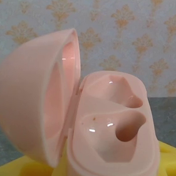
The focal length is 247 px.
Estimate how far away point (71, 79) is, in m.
0.081
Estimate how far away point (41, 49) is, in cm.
6.3
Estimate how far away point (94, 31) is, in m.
0.554
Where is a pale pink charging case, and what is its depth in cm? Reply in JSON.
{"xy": [108, 148], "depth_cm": 6.3}
